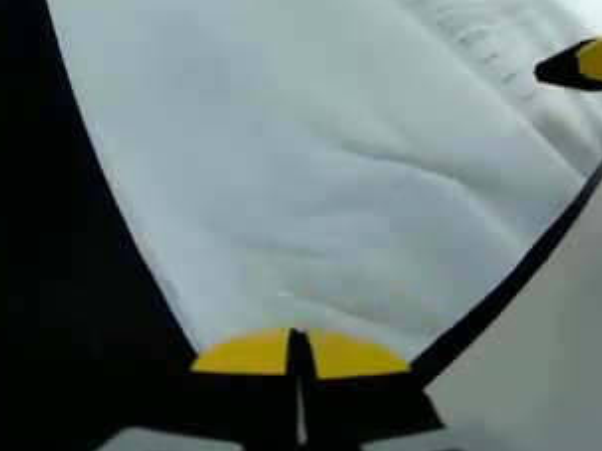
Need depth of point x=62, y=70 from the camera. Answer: 17.0 centimeters
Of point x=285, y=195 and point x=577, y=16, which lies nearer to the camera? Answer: point x=285, y=195
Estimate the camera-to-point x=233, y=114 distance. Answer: 17.0 centimeters
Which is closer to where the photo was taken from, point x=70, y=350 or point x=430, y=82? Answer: point x=70, y=350
